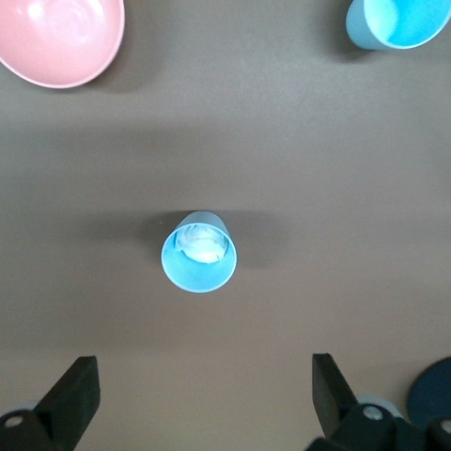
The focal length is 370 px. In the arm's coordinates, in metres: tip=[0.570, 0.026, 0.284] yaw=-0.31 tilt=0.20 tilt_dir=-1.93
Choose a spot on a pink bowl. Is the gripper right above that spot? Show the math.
Pink bowl: at (55, 42)
Spot straight below the gripper: (220, 203)
Error right in the image ≈ -0.164 m
Error up in the image ≈ 0.174 m
Image right, in the arm's axes = (cos(yaw), sin(yaw)) = (cos(-0.31), sin(-0.31)) = (0.952, -0.305)
Image up, in the arm's axes = (-sin(yaw), cos(yaw)) = (0.305, 0.952)
Move = error right * image right + error up * image up = -0.164 * (0.952, -0.305) + 0.174 * (0.305, 0.952) = (-0.103, 0.216) m
Target = tip + move = (0.570, 0.026) + (-0.103, 0.216) = (0.467, 0.242) m
Length of the move = sqrt((-0.103)^2 + 0.216^2) = 0.239 m
Lined up (within 0.02 m)? 0.239 >= 0.02, so no
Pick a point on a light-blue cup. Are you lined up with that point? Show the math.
Light-blue cup: at (383, 16)
Spot straight below the gripper: (220, 203)
Error right in the image ≈ 0.171 m
Error up in the image ≈ 0.197 m
Image right, in the arm's axes = (cos(yaw), sin(yaw)) = (cos(-0.31), sin(-0.31)) = (0.952, -0.305)
Image up, in the arm's axes = (-sin(yaw), cos(yaw)) = (0.305, 0.952)
Move = error right * image right + error up * image up = 0.171 * (0.952, -0.305) + 0.197 * (0.305, 0.952) = (0.223, 0.135) m
Target = tip + move = (0.570, 0.026) + (0.223, 0.135) = (0.793, 0.161) m
Length of the move = sqrt(0.223^2 + 0.135^2) = 0.261 m
Lined up (within 0.02 m)? 0.261 >= 0.02, so no
